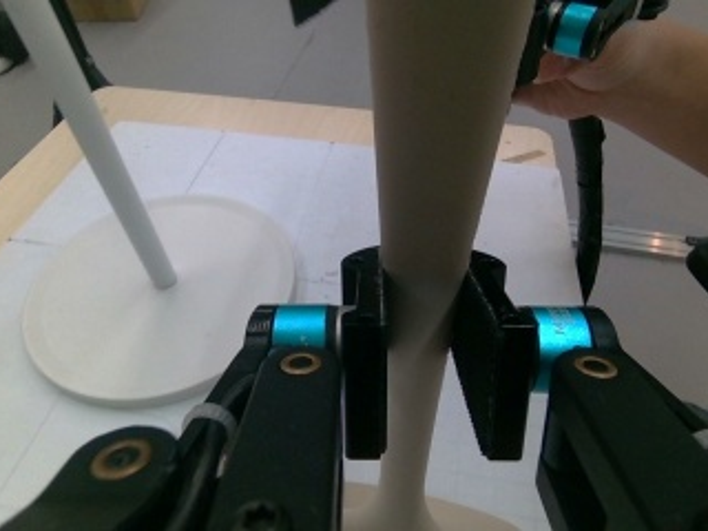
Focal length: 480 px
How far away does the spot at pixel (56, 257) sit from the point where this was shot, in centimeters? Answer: Maybe 39.9cm.
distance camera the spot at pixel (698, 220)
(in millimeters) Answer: That's 1337mm.
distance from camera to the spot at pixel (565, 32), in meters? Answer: Depth: 0.147m.
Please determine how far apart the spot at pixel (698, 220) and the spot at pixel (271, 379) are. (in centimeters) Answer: Close to 162.6cm.
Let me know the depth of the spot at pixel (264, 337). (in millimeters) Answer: The depth is 85mm.
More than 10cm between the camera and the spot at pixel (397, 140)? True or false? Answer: false
